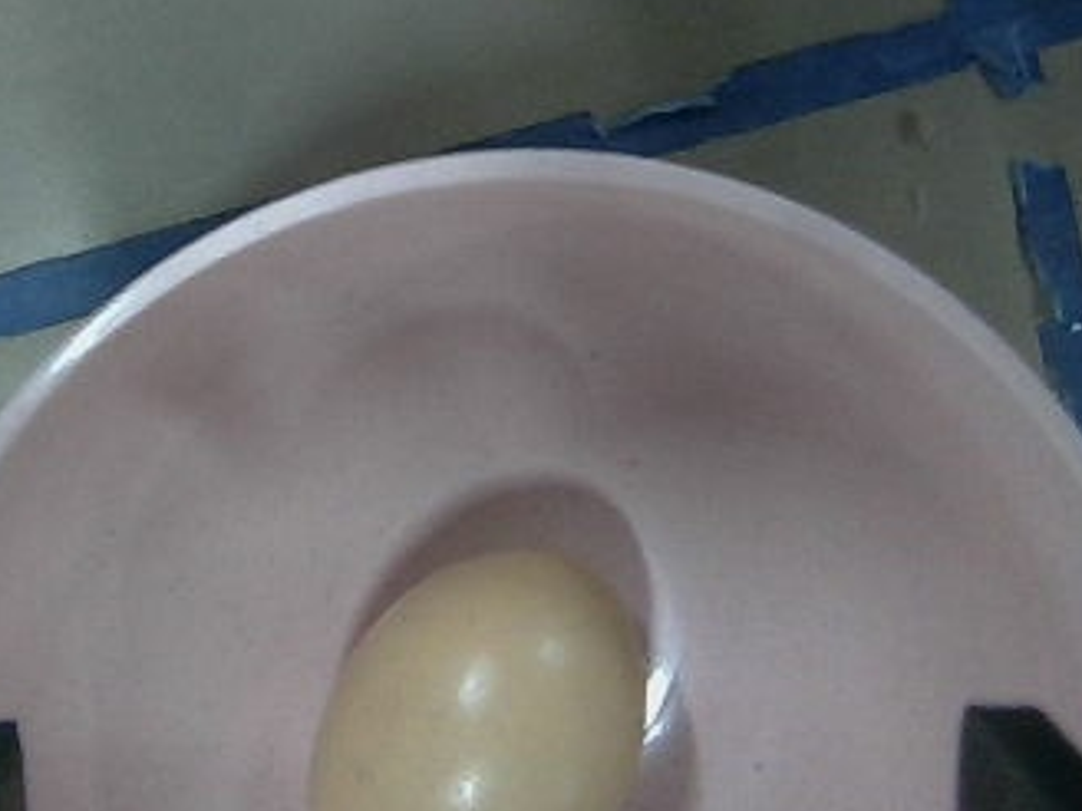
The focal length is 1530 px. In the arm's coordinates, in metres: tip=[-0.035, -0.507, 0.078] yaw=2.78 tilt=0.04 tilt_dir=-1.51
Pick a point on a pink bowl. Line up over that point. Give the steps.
Pink bowl: at (651, 370)
Going straight down, the gripper lands at: (457, 595)
Error right in the image: about 0.029 m
Error up in the image: about 0.029 m
Image right, in the arm's axes = (cos(yaw), sin(yaw)) = (cos(2.78), sin(2.78)) = (-0.935, 0.354)
Image up, in the arm's axes = (-sin(yaw), cos(yaw)) = (-0.354, -0.935)
Move = error right * image right + error up * image up = 0.029 * (-0.935, 0.354) + 0.029 * (-0.354, -0.935) = (-0.037, -0.017) m
New position = tip + move = (-0.035, -0.507) + (-0.037, -0.017) = (-0.072, -0.524) m
Length of the move = sqrt((-0.037)^2 + (-0.017)^2) = 0.041 m
Lined up to begin with (within 0.02 m)? 0.041 >= 0.02, so no
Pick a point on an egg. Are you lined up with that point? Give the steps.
Egg: at (473, 766)
Going straight down, the gripper lands at: (457, 595)
Error right in the image: about 0.002 m
Error up in the image: about -0.020 m
Image right, in the arm's axes = (cos(yaw), sin(yaw)) = (cos(2.78), sin(2.78)) = (-0.935, 0.354)
Image up, in the arm's axes = (-sin(yaw), cos(yaw)) = (-0.354, -0.935)
Move = error right * image right + error up * image up = 0.002 * (-0.935, 0.354) + (-0.020) * (-0.354, -0.935) = (0.005, 0.019) m
New position = tip + move = (-0.035, -0.507) + (0.005, 0.019) = (-0.030, -0.488) m
Length of the move = sqrt(0.005^2 + 0.019^2) = 0.01965 m
Lined up (within 0.02 m)? 0.01965 < 0.02, so yes
